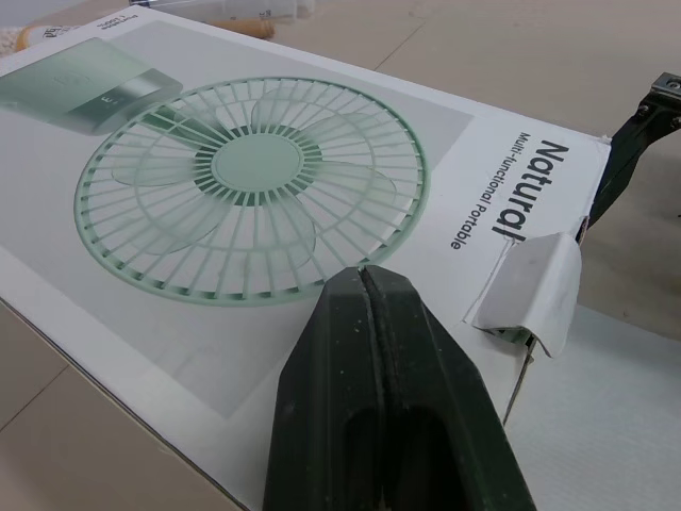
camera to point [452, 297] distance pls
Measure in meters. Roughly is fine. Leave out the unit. 0.11
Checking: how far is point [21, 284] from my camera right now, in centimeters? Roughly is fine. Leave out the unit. 11
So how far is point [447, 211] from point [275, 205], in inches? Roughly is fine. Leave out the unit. 2
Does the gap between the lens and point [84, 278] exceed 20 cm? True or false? False
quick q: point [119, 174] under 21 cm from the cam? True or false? True
